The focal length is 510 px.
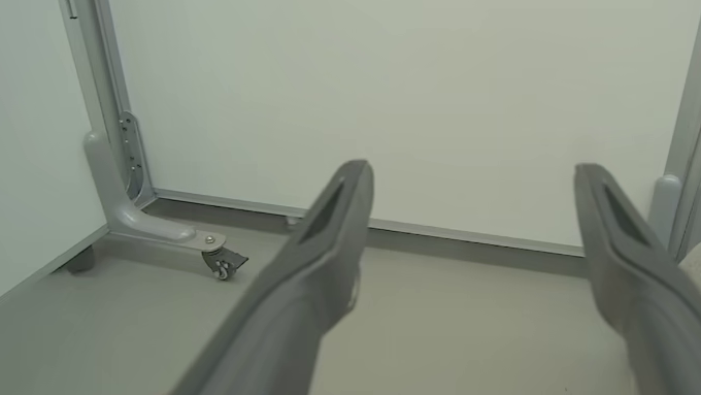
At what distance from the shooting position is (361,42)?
789 millimetres

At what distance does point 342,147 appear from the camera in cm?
89.3

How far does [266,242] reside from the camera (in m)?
1.040

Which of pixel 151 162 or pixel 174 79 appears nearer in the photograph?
pixel 174 79

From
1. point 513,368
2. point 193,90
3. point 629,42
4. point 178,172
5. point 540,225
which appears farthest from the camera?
point 178,172

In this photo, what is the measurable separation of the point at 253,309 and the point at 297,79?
813mm

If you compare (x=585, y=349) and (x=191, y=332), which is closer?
(x=585, y=349)

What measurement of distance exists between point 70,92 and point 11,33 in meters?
0.125

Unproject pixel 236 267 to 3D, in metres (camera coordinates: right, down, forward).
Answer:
(-0.183, 0.113, 0.914)

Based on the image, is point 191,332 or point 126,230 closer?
point 191,332

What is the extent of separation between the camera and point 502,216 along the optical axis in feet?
2.790

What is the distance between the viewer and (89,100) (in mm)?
885

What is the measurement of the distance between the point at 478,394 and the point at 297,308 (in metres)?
0.687

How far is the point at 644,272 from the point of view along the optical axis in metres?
0.074

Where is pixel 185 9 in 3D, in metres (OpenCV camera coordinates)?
(-0.271, -0.311, 0.869)

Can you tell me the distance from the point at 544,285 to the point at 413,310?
234 mm

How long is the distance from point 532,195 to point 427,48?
0.981 ft

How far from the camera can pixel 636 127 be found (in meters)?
0.696

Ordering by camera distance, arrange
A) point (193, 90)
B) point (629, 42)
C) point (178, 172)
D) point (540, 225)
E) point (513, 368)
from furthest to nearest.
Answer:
1. point (178, 172)
2. point (193, 90)
3. point (540, 225)
4. point (513, 368)
5. point (629, 42)

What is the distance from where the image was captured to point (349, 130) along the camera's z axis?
873 mm

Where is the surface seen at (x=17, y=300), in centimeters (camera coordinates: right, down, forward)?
(-53.8, 16.4, 96.1)

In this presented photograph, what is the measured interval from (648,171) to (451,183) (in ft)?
1.056

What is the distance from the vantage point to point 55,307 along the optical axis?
937 mm
